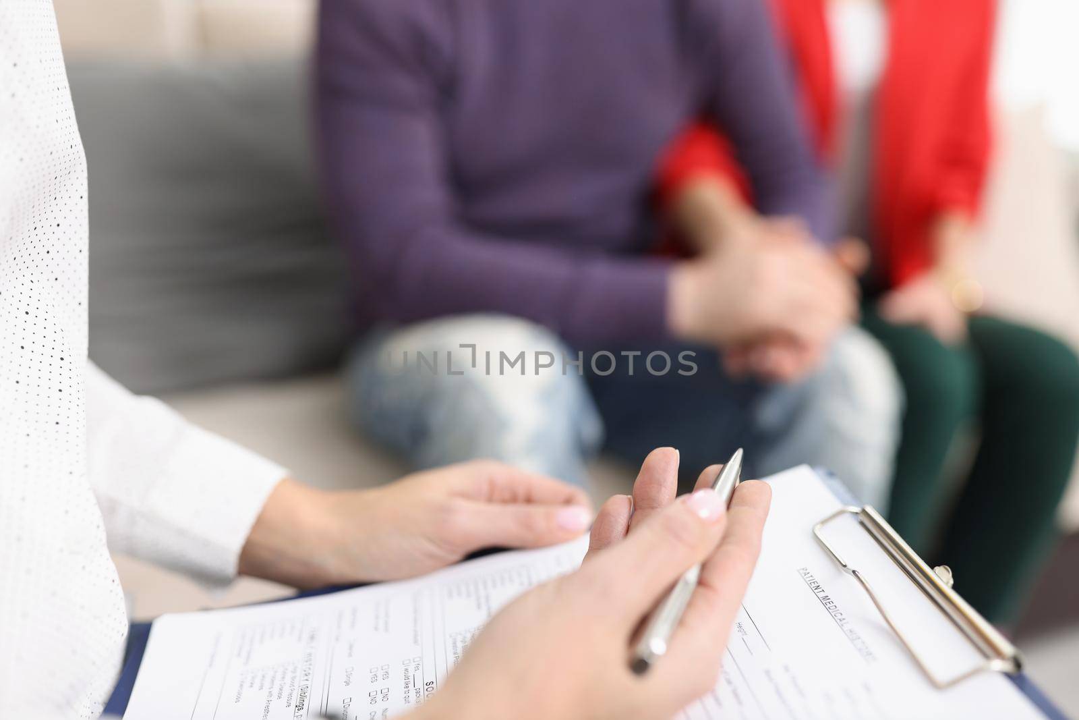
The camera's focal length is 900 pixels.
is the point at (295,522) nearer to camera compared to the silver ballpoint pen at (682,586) no
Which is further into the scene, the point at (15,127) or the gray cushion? gray cushion
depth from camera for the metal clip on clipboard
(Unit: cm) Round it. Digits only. 44
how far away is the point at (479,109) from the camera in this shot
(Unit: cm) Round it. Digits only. 103
